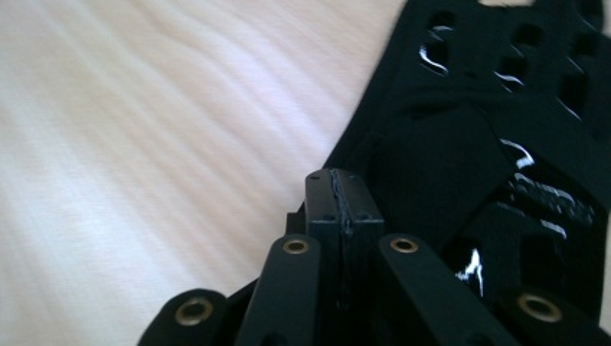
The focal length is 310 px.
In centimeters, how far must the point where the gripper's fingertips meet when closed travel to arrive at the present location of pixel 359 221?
3.9

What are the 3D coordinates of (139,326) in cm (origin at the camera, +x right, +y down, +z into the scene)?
(-5.4, 5.0, 10.1)

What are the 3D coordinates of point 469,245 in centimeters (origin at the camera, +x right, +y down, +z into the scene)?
(5.0, 2.2, 9.4)

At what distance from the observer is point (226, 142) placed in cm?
12.4

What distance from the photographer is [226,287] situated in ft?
0.350

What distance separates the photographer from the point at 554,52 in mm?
132

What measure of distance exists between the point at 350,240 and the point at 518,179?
68 mm

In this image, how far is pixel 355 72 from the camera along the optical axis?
13.8 cm

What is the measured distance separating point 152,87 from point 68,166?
44 mm

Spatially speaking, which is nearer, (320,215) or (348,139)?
(320,215)

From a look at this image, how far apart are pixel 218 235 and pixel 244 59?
0.077 metres

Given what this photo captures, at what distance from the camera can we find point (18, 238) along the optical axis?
0.356ft

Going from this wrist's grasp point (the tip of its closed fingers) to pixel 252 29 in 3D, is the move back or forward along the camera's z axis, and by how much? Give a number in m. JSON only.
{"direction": "forward", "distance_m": 0.031}

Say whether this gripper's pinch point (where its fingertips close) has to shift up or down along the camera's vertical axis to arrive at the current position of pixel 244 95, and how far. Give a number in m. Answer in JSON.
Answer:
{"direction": "up", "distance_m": 0.039}

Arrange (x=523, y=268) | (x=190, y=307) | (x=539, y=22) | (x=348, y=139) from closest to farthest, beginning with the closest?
(x=190, y=307)
(x=523, y=268)
(x=348, y=139)
(x=539, y=22)

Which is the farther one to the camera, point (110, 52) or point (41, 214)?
point (110, 52)

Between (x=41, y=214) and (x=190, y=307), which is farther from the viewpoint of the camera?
(x=41, y=214)

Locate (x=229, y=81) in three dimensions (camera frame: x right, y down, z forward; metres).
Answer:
(-0.032, -0.039, 0.134)

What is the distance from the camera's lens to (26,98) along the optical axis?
12.7cm

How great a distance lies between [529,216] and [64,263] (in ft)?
0.506

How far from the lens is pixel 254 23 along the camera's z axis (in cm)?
14.5

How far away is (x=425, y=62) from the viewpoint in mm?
131

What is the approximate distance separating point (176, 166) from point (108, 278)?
0.147 ft

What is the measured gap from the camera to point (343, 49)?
14.2 cm

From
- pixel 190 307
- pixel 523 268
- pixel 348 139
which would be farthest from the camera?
pixel 348 139

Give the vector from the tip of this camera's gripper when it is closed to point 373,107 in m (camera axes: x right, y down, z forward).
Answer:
(0.018, -0.032, 0.008)

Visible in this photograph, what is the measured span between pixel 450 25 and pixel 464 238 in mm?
100
